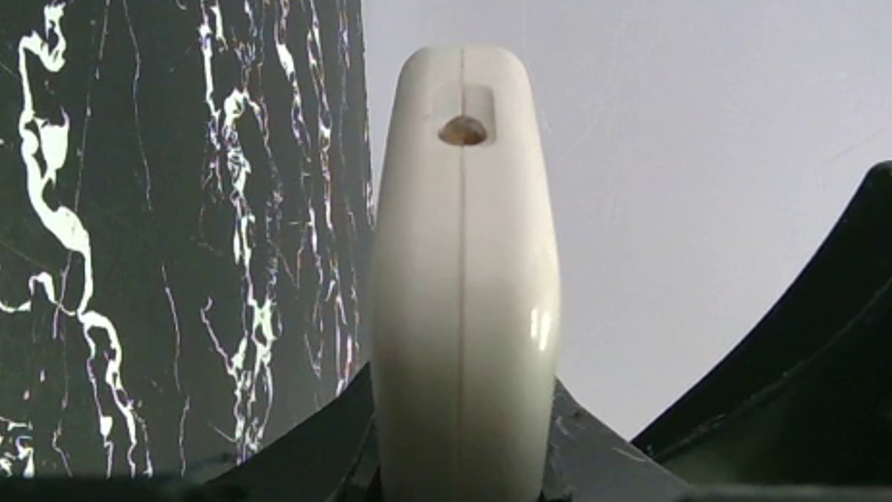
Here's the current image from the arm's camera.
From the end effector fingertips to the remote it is 8.4 centimeters.
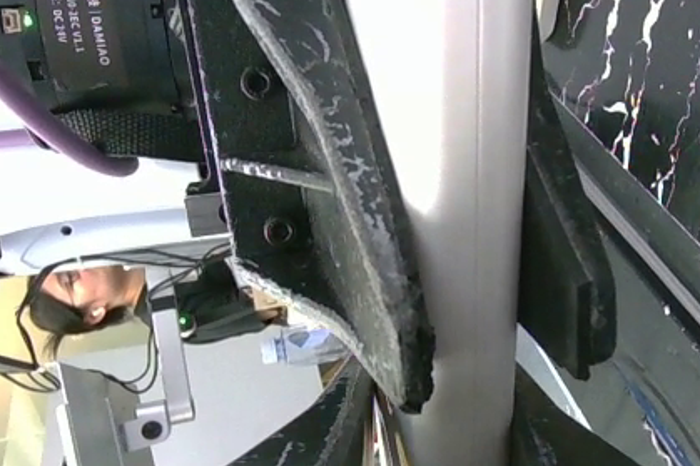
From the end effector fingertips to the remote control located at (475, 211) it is 7.2 centimeters.
